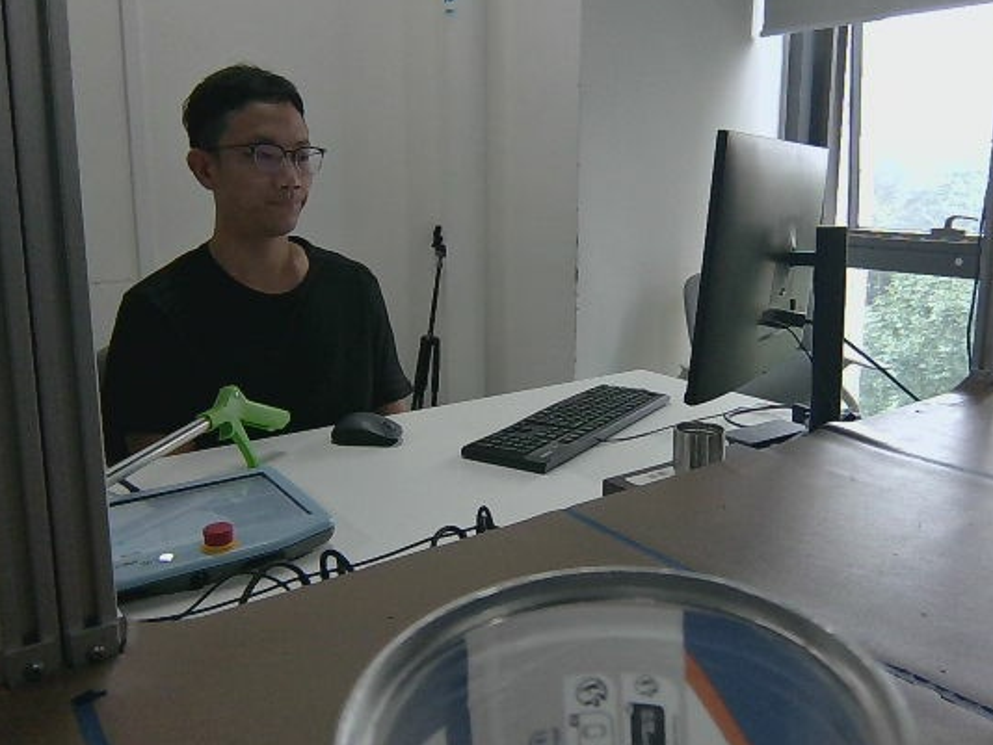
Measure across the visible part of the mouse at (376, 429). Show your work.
Real span: about 10.4 cm
Opposite edges: (331, 429), (402, 429)
Apparent span = 402 - 331 = 71 px
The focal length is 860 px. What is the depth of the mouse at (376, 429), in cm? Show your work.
Depth = focal length * real span / apparent span = 860 * 10.4 / 71 = 126.0 cm
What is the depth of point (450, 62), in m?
2.617
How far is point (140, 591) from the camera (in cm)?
80.6
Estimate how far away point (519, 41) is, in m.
2.486
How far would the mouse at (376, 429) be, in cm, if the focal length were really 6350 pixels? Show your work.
Depth = focal length * real span / apparent span = 6350 * 10.4 / 71 = 930.1 cm
